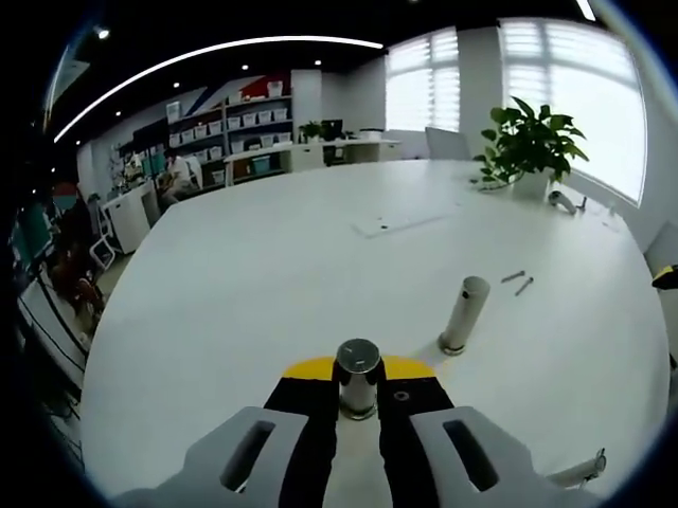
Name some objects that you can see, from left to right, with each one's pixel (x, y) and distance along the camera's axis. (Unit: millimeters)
1. white storage bin: [186, 137]; 3178 mm
2. white storage bin: [215, 127]; 3369 mm
3. white storage bin: [215, 152]; 3639 mm
4. white storage bin: [233, 123]; 3485 mm
5. white storage bin: [236, 146]; 3782 mm
6. white storage bin: [249, 120]; 3595 mm
7. white storage bin: [264, 116]; 3694 mm
8. white storage bin: [267, 140]; 3966 mm
9. white storage bin: [274, 88]; 3433 mm
10. white storage bin: [281, 113]; 3824 mm
11. green potted plant: [311, 131]; 2689 mm
12. white chair: [443, 144]; 1157 mm

